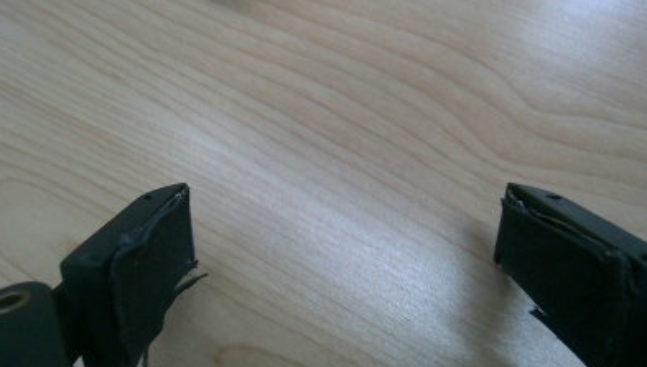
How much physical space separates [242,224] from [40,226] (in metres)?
0.07

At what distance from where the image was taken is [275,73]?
0.450 ft

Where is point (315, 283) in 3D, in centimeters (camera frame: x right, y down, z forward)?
(-0.2, 2.9, 10.3)

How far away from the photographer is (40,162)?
12.2 cm

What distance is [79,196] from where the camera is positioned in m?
0.12

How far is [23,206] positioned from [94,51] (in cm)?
7.0

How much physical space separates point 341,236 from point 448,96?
0.216ft

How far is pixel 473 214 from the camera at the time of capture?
0.365 ft

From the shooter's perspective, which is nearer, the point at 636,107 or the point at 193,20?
the point at 636,107

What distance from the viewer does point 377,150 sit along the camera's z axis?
0.398ft

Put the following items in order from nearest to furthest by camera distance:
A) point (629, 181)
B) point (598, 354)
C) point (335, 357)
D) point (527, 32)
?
point (598, 354) < point (335, 357) < point (629, 181) < point (527, 32)

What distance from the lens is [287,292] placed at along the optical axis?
102mm

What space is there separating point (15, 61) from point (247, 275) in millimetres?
137

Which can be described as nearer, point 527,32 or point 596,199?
point 596,199

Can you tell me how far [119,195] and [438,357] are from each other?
0.356ft

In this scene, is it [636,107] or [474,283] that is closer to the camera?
[474,283]

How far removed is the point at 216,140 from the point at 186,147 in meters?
0.01

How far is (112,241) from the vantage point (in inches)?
2.47

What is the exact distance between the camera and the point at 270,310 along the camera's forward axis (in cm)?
10.0

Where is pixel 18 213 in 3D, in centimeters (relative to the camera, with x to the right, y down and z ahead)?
(-10.0, 1.0, 11.4)

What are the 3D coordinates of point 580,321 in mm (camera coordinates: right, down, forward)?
(48, 26, 68)

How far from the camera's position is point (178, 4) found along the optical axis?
156mm

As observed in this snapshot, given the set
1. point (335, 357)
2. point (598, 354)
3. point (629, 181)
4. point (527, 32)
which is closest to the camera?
point (598, 354)
